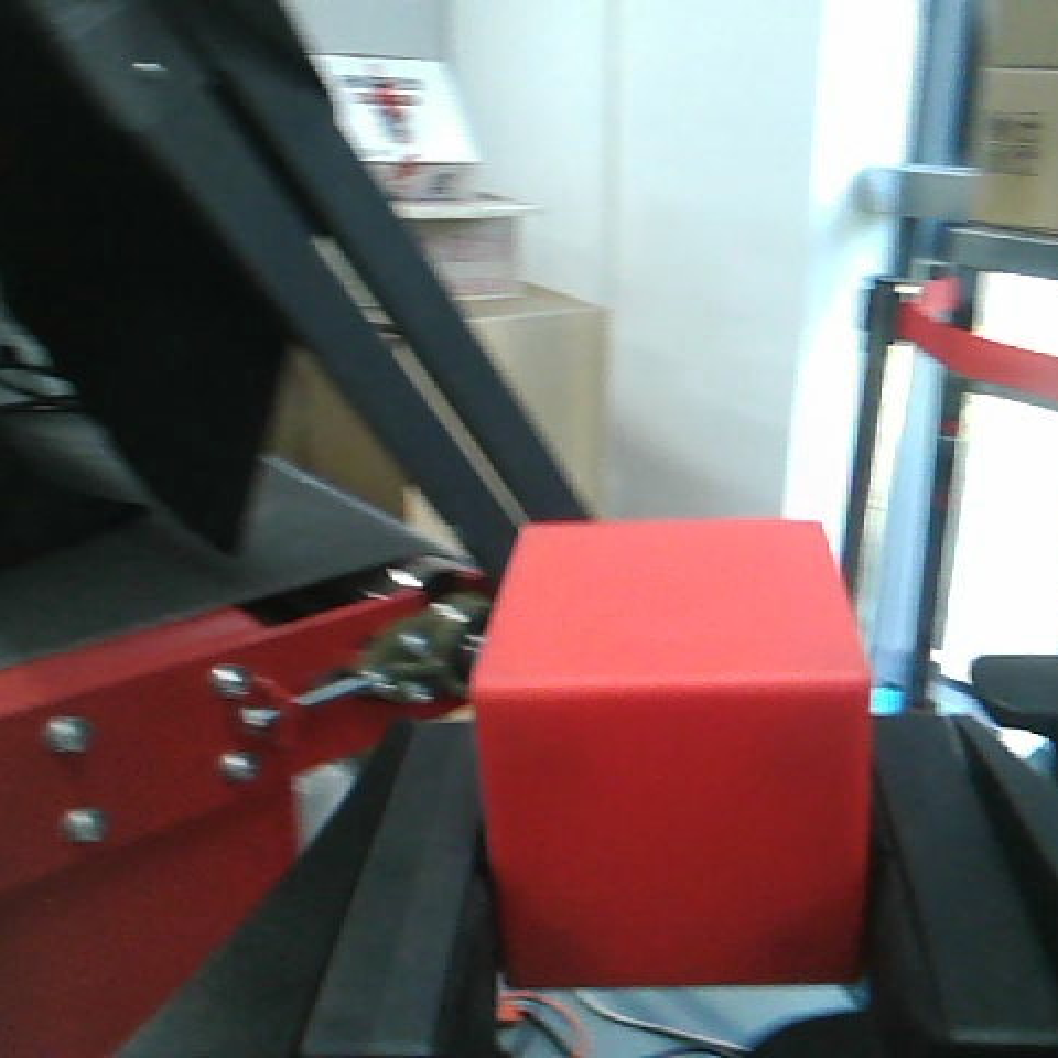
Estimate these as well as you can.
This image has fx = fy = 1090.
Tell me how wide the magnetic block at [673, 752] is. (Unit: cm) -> 3.3
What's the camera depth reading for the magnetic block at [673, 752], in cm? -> 9.1
